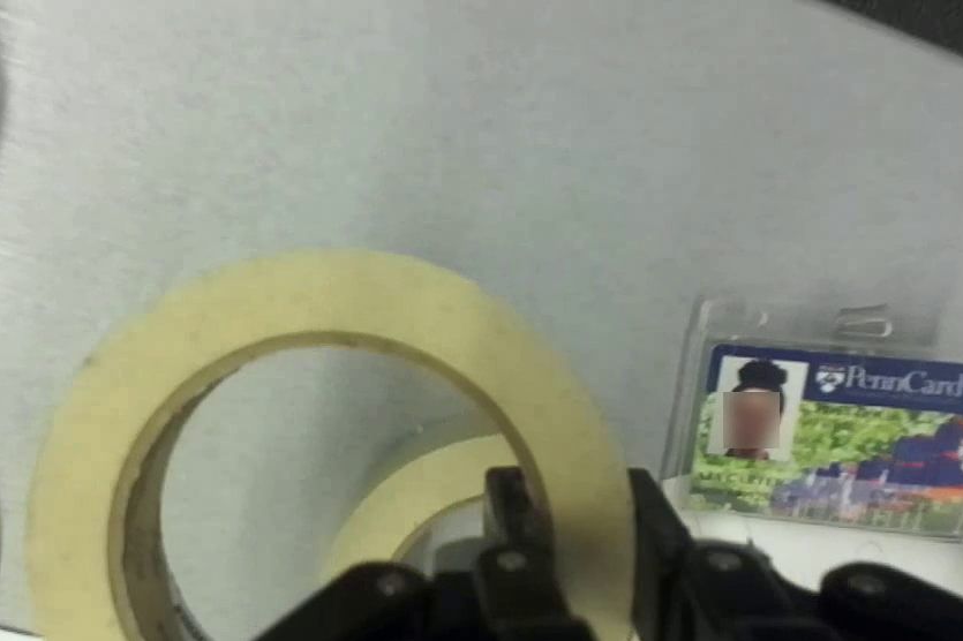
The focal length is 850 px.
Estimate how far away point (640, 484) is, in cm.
15.5
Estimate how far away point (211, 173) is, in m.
0.248
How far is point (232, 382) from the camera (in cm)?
26.7
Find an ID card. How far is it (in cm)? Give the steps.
Location: (848, 436)
Opposite edges: (838, 522), (856, 355)
Size in pixels = √((856 - 838)² + (522 - 355)²) = 168 px
Actual size ≈ 5.4 cm
Distance = focal length × actual size / size in pixels = 850 × 5.4 / 168 = 27.3 cm
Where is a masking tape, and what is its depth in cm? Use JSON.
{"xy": [386, 303], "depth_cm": 14.3}
